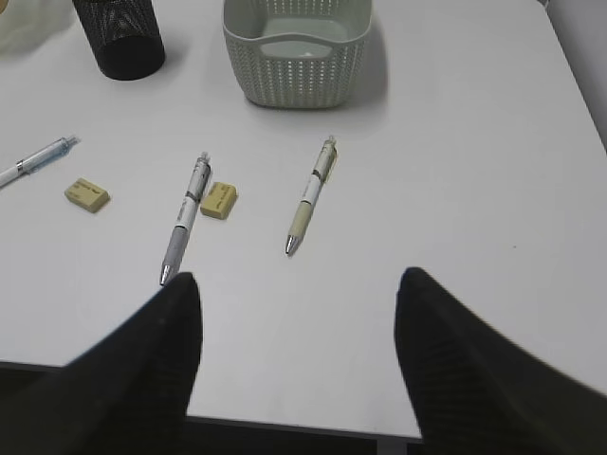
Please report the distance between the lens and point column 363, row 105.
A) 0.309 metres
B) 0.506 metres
B)
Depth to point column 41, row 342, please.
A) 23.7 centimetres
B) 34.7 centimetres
B)
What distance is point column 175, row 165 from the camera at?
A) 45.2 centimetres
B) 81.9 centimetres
A)
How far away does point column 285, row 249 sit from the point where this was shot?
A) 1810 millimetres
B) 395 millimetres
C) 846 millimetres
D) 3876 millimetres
B)
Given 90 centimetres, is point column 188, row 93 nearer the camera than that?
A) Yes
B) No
A)
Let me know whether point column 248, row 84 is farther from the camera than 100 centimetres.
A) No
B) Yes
A)
